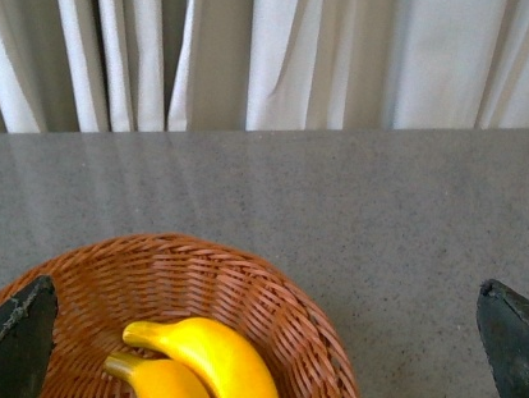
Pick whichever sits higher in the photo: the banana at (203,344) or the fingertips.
The fingertips.
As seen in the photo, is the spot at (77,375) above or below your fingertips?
Below.
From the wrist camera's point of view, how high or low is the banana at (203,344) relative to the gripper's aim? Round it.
18 centimeters down.
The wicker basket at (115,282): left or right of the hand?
Left.
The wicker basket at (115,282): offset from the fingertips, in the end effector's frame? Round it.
9 centimeters left, 18 centimeters down and 20 centimeters forward.
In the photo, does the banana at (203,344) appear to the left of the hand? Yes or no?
Yes.
